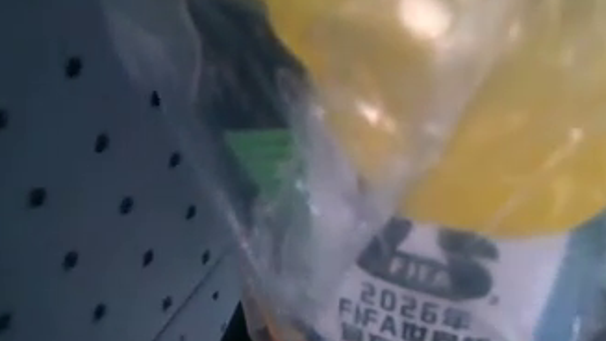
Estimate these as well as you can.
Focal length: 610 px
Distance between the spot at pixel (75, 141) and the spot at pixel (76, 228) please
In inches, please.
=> about 1 in
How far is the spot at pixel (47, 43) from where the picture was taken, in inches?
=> about 6 in
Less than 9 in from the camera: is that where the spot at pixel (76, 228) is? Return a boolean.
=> true
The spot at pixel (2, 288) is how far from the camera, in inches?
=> about 6 in
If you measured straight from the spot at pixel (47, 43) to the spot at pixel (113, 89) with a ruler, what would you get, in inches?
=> about 1 in
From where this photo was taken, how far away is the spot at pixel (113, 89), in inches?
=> about 7 in
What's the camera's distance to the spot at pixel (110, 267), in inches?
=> about 8 in
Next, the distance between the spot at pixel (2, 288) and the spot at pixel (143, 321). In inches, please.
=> about 3 in
